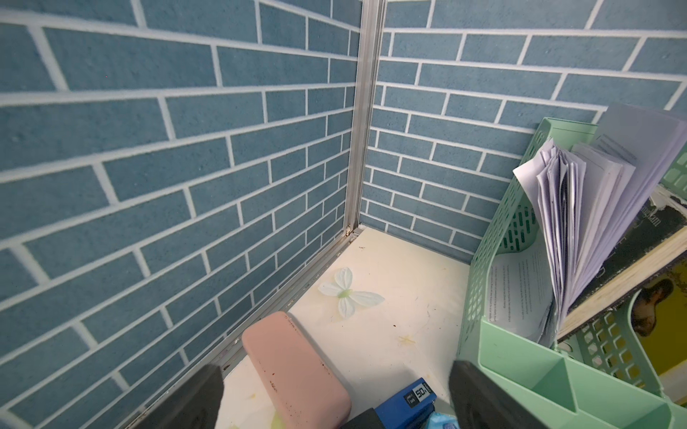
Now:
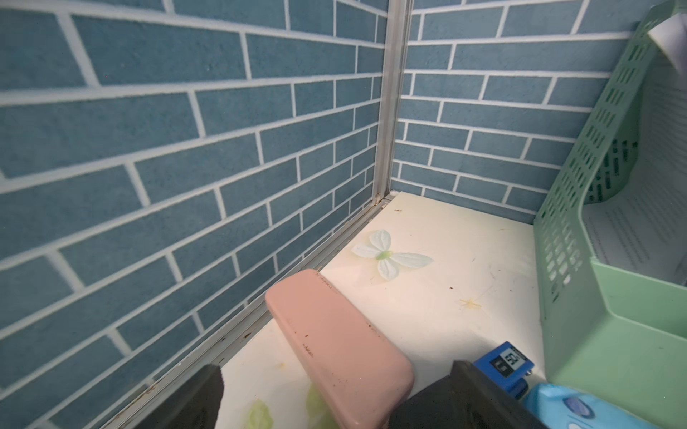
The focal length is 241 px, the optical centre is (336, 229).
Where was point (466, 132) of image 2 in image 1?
[420, 183]
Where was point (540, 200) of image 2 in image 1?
[477, 244]
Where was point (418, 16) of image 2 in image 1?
[381, 87]
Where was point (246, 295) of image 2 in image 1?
[226, 328]
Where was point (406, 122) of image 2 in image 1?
[372, 169]
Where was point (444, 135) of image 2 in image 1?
[403, 183]
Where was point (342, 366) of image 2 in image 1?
[297, 400]
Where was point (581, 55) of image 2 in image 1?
[501, 140]
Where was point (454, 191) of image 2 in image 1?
[411, 229]
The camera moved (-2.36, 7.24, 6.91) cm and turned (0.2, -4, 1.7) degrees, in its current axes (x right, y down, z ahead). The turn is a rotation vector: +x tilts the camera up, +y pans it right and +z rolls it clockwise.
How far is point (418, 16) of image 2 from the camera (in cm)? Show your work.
Same point in image 1: (381, 87)
Lens distortion: small, but non-square pixels can throw off triangulation
Depth by eye: about 42.0 cm
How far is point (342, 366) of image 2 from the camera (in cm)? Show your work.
Same point in image 1: (297, 400)
Lens distortion: small, but non-square pixels can throw off triangulation
Depth by eye: about 19.8 cm
